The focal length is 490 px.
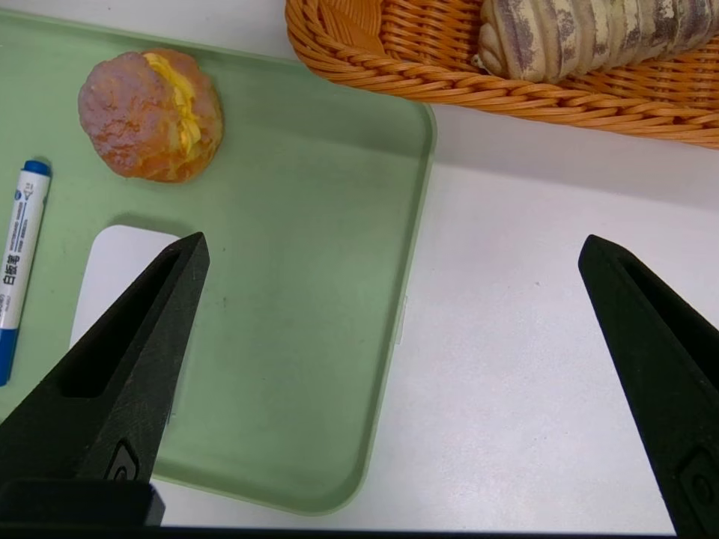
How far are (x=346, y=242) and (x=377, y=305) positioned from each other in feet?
0.142

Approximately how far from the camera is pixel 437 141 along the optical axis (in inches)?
11.85

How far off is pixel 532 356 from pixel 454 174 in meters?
0.121

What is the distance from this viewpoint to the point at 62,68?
311 millimetres

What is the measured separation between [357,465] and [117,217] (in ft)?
0.717

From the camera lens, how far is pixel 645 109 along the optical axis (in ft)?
0.699

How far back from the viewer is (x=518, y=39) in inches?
9.60

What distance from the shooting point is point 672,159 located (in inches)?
11.62

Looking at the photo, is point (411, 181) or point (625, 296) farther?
point (411, 181)

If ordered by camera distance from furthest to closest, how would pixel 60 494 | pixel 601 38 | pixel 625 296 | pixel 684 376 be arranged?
1. pixel 601 38
2. pixel 625 296
3. pixel 684 376
4. pixel 60 494

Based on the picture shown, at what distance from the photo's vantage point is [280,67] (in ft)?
0.999

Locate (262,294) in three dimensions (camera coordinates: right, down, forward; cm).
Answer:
(-6.1, 1.6, 30.3)

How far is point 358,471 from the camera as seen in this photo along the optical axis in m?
0.298

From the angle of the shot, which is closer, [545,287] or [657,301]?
[657,301]

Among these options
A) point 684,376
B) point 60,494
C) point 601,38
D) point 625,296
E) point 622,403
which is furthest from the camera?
point 622,403

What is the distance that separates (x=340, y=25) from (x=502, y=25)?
0.268ft

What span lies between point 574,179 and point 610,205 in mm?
26

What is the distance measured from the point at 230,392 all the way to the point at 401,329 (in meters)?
0.114

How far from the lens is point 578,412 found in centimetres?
29.5

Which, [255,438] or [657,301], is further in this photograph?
[255,438]

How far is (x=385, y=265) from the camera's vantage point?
30.0 cm

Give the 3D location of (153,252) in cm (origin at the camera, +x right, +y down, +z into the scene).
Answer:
(-12.0, -1.0, 28.0)

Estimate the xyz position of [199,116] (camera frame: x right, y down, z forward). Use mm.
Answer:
(-91, -87, 274)
